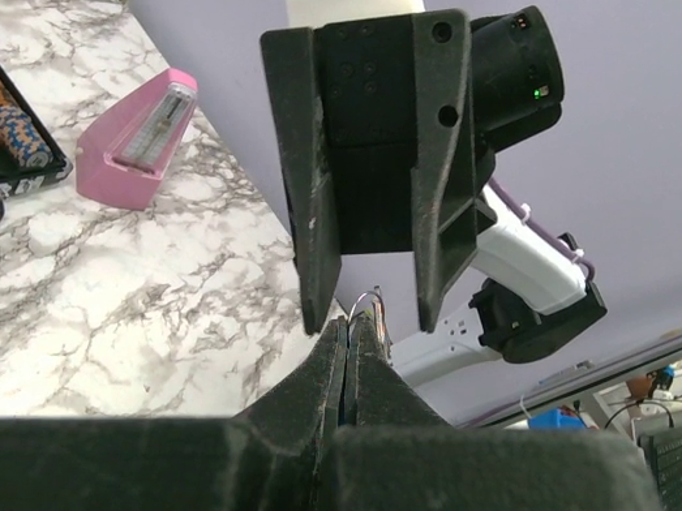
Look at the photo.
Operator: How far are the spot at pixel (x=89, y=74) and the spot at pixel (x=230, y=72) from each other?
a. 171 millimetres b. 118 millimetres c. 246 millimetres
Robot: c. 246 millimetres
Operator: What depth does the camera see the spot at pixel (x=659, y=219) at?
a. 726 millimetres b. 383 millimetres
Robot: a. 726 millimetres
Operator: I'd like the distance from the camera to the spot at pixel (x=89, y=74).
a. 493 millimetres b. 814 millimetres c. 1344 millimetres
Robot: b. 814 millimetres
Operator: From the camera's point of view, which is nearer: the spot at pixel (x=391, y=174) or the spot at pixel (x=230, y=72)?
a. the spot at pixel (x=230, y=72) b. the spot at pixel (x=391, y=174)
Robot: b. the spot at pixel (x=391, y=174)
Operator: the camera and the spot at pixel (x=180, y=35) less than 400 millimetres apart?
a. No b. Yes
Robot: a. No
